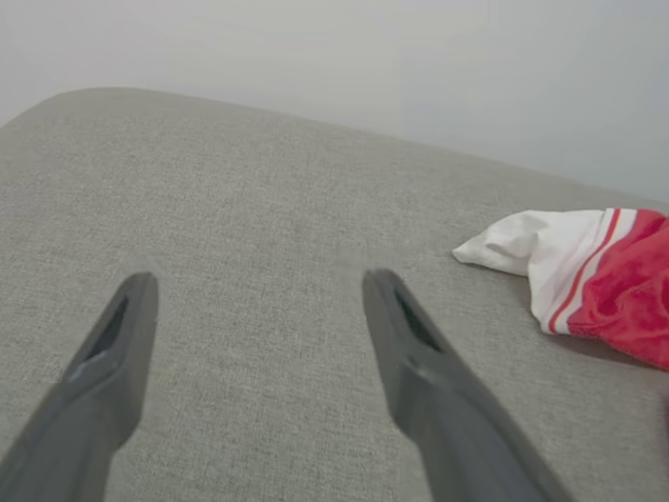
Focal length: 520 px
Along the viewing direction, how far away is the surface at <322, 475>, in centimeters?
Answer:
Maybe 22.1 centimeters.
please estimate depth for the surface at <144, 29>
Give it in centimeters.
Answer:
Close to 57.8 centimeters.
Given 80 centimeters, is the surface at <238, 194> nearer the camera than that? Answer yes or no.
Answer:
Yes.
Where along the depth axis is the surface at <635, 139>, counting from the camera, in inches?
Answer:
Depth: 25.4 inches.
